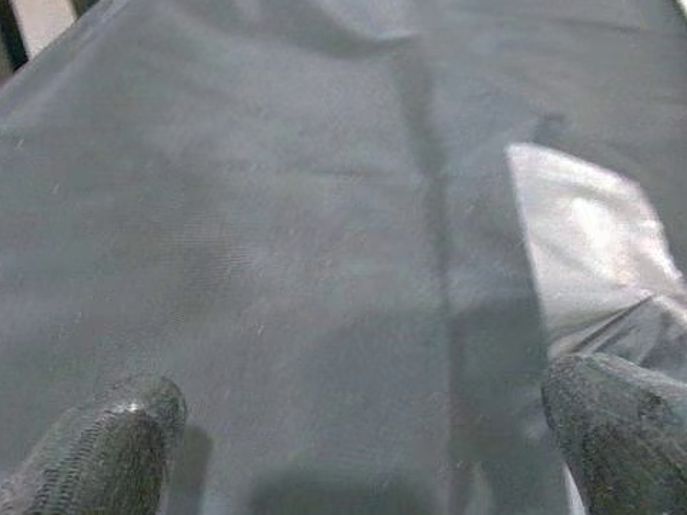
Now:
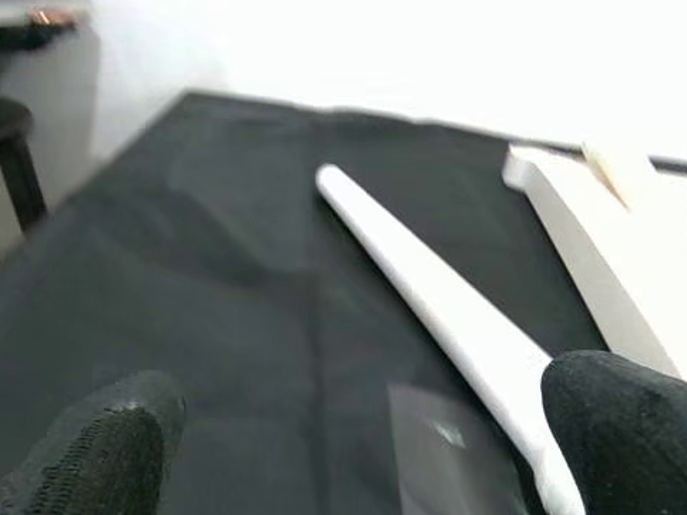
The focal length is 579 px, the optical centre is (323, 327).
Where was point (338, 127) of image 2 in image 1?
out of view
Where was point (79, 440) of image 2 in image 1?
on the gripper
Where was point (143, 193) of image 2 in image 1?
out of view
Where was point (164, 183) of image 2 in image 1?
out of view
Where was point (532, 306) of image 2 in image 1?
[679, 78]
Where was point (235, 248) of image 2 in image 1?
[326, 18]
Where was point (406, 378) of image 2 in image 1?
[529, 138]
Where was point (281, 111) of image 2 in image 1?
out of view
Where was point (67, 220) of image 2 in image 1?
out of view
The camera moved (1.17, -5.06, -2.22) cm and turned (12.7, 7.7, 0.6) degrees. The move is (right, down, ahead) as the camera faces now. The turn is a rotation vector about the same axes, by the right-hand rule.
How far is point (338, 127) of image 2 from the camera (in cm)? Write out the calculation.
In image 1: out of view, so can't triangulate
Depth: about 72.6 cm
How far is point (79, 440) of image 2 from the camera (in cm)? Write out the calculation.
In image 1: it moves with the camera, so can't triangulate
Depth: about 7.4 cm
